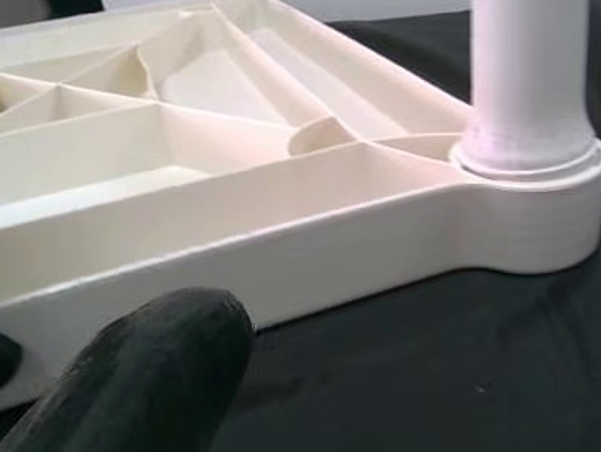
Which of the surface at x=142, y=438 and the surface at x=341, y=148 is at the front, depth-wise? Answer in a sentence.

When the surface at x=142, y=438 and the surface at x=341, y=148 are compared by distance to the camera, the closer is the surface at x=142, y=438.

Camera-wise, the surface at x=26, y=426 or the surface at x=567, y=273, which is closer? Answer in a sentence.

Comparing the surface at x=26, y=426 and the surface at x=567, y=273, the smaller distance from the camera belongs to the surface at x=26, y=426.

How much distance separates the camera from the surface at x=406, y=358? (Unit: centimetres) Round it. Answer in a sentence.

The camera sees the surface at x=406, y=358 at a depth of 18 centimetres.

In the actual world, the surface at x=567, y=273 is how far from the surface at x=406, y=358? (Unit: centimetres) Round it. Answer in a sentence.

The distance from the surface at x=567, y=273 to the surface at x=406, y=358 is 6 centimetres.

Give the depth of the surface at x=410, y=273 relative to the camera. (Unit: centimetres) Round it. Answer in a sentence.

The estimated depth of the surface at x=410, y=273 from the camera is 20 centimetres.

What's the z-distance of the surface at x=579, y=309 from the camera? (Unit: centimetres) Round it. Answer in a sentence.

From the viewpoint of this photo, the surface at x=579, y=309 is 18 centimetres away.

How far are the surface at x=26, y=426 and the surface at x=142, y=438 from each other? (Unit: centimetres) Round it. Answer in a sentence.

The surface at x=142, y=438 lies at a distance from the surface at x=26, y=426 of about 1 centimetre.

